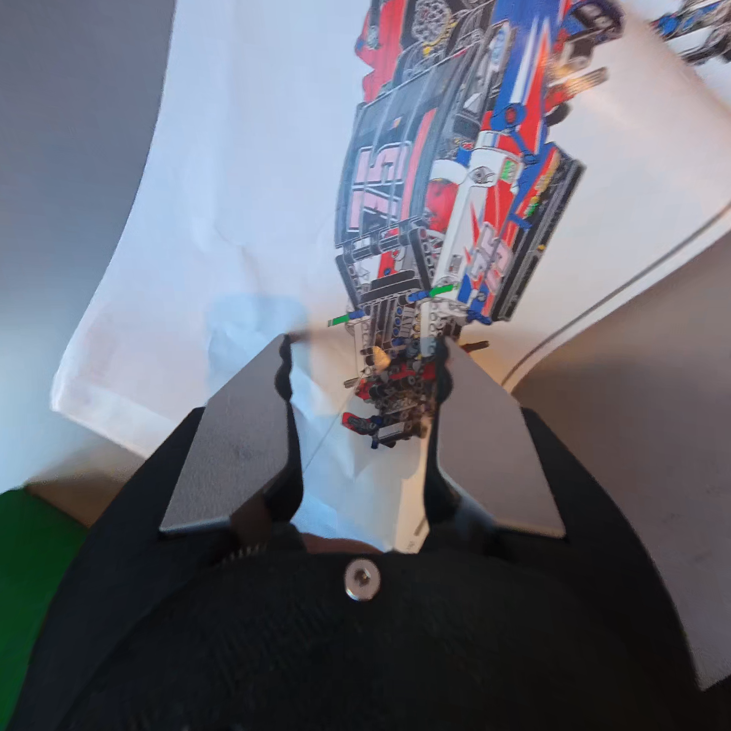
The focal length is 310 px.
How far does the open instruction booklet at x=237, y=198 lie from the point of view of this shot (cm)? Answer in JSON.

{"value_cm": 13.2}

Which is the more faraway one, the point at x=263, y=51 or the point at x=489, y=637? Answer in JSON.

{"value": "point at x=263, y=51"}

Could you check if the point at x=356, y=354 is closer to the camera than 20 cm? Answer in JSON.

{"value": true}

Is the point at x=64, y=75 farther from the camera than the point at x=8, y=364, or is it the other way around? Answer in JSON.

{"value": "point at x=8, y=364"}

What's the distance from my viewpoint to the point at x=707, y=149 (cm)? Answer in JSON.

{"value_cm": 11.3}

